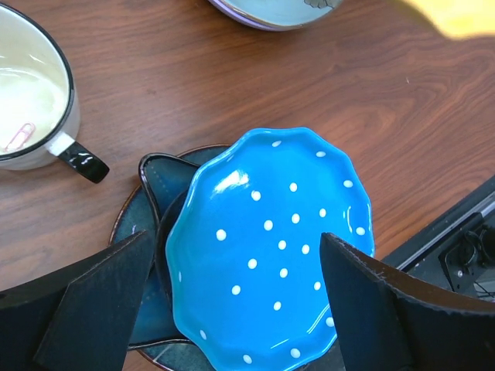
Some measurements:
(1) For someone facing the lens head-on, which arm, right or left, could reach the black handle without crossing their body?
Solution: right
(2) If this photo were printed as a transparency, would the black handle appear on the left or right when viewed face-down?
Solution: right
